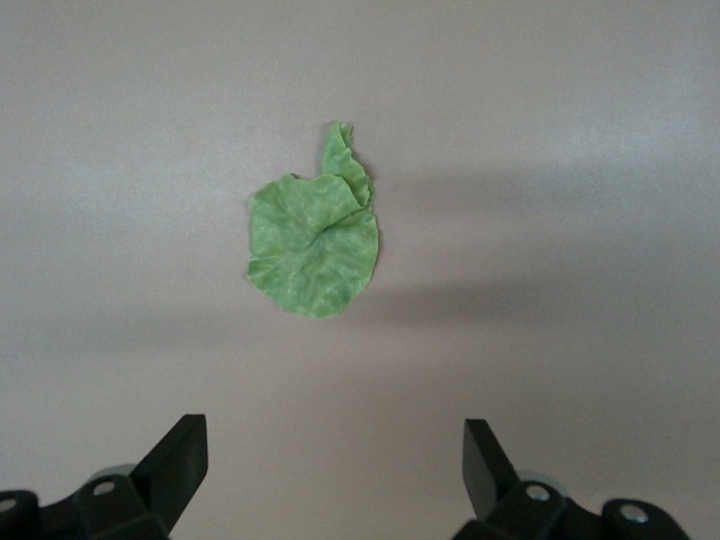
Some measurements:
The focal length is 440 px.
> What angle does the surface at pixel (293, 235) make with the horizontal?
15 degrees
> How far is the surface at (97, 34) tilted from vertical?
90 degrees
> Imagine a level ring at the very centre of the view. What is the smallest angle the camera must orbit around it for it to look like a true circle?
11 degrees
